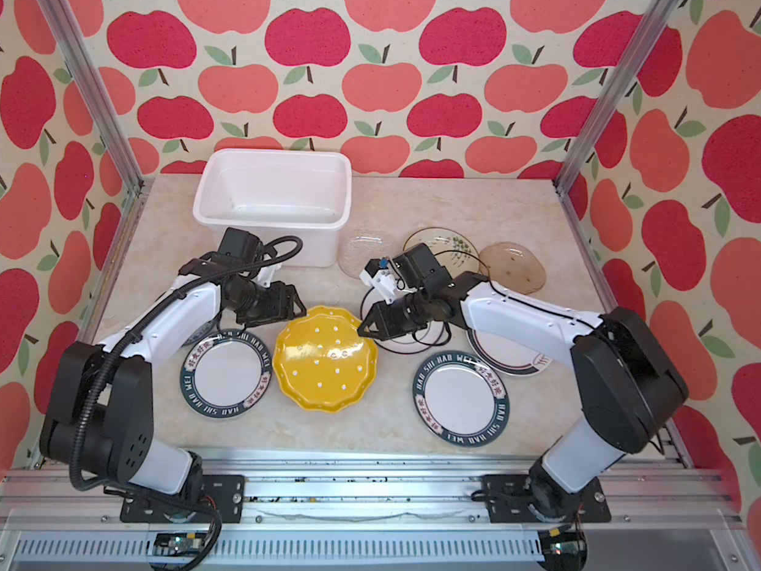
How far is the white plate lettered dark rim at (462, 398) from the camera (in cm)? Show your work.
Endpoints: (430, 430), (494, 366)
Physical span ≈ 18.0 cm
Span in the image = √((494 − 430)² + (430 − 366)²) = 91 px
Focal length ≈ 450 px
Distance = focal length × physical span / span in the image = 450 × 18.0 / 91 = 89.0 cm
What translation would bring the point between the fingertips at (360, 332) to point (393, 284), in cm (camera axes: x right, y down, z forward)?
5.7, -10.1, -4.9
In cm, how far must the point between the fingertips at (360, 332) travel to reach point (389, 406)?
14.8
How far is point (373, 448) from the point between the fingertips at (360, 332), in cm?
20.4
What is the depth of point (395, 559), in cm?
71.0
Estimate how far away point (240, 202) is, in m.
1.163
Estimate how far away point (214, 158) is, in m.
1.041
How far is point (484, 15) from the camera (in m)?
0.938
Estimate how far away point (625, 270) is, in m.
1.002
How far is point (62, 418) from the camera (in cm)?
44.6
